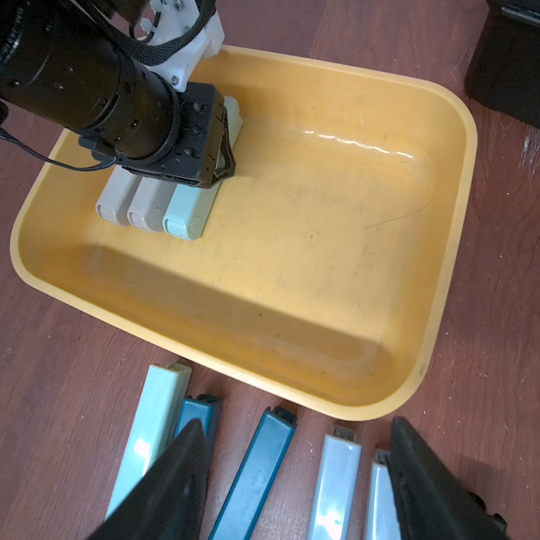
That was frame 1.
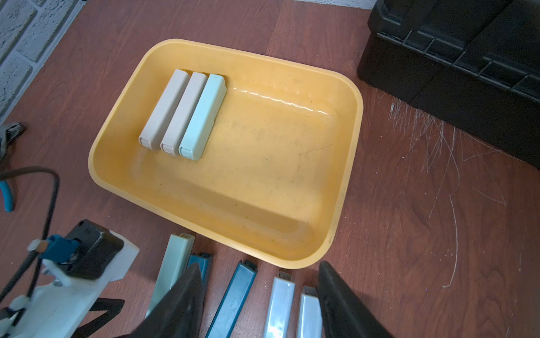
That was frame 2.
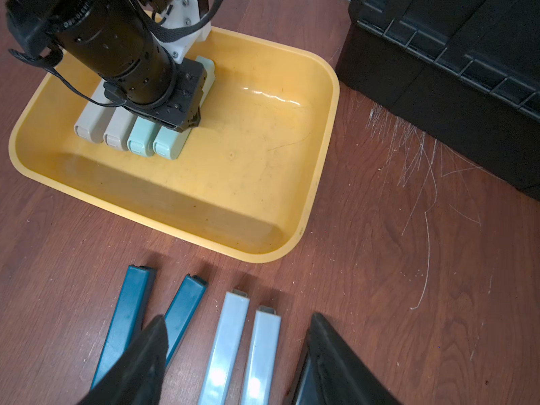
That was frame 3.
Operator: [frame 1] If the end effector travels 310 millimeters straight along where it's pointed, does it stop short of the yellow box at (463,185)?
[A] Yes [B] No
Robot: B
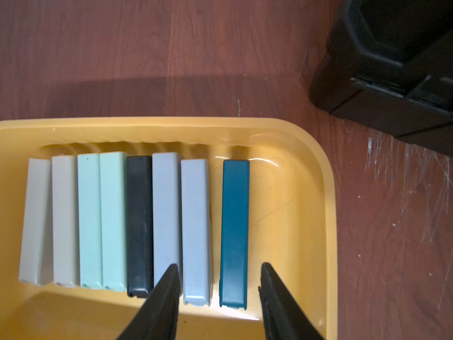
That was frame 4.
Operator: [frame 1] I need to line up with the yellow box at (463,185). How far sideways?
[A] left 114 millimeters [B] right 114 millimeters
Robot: B
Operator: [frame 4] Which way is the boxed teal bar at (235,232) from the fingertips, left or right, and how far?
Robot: Right 11 millimeters
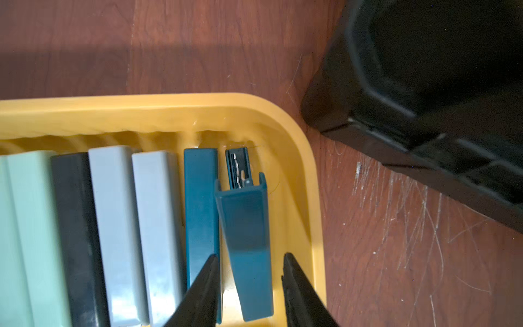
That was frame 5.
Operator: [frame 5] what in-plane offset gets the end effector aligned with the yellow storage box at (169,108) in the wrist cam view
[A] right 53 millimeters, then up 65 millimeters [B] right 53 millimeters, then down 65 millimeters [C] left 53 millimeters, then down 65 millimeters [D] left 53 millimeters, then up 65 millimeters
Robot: D
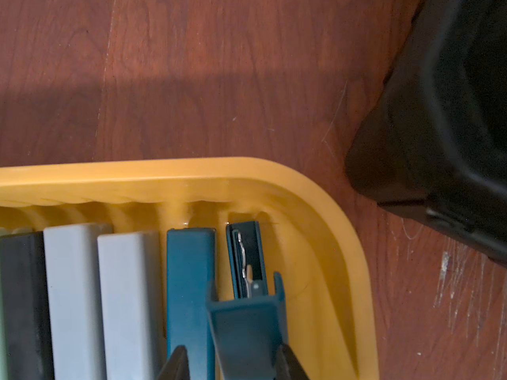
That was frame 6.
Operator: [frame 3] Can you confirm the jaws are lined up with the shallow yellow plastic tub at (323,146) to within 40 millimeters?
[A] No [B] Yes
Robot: A
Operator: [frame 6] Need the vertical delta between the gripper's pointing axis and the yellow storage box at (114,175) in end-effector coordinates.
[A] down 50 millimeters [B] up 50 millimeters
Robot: B
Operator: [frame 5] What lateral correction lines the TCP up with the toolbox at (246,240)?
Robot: Left 6 millimeters
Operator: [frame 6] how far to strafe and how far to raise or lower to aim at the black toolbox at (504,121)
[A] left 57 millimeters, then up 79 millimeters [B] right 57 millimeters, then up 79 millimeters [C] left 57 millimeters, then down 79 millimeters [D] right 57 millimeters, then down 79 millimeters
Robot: B
